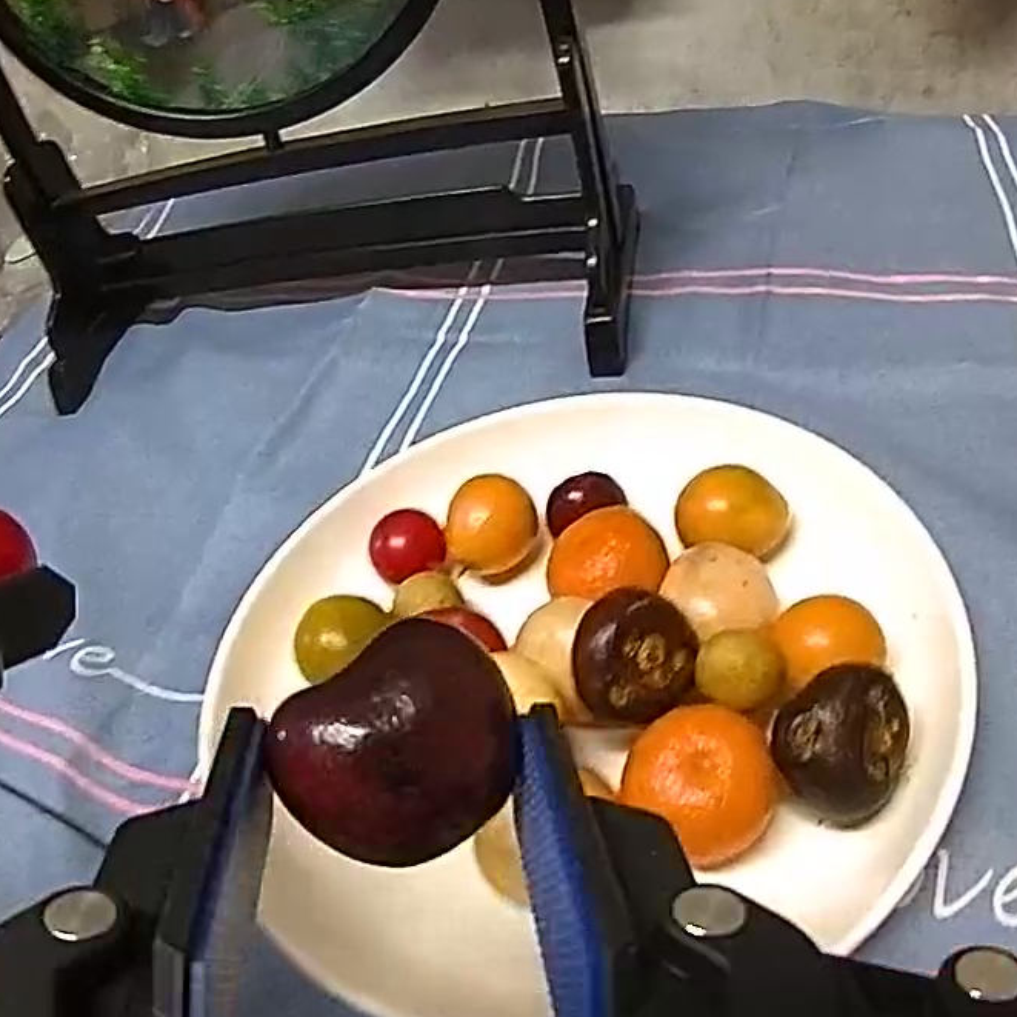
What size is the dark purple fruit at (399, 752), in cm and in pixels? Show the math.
True size ≈ 3.3 cm
Opposite edges: (300, 825), (503, 678)
Apparent size = √((503 - 300)² + (825 - 678)²) = 251 px
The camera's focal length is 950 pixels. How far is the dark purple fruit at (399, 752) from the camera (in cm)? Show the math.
Distance from the camera = focal length · true size / apparent size = 950 · 3.3 / 251 = 12.5 cm
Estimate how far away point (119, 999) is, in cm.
7.2
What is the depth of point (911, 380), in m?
0.359
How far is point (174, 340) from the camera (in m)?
0.585
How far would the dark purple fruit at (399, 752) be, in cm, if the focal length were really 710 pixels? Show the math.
Distance from the camera = focal length · true size / apparent size = 710 · 3.3 / 251 = 9.3 cm
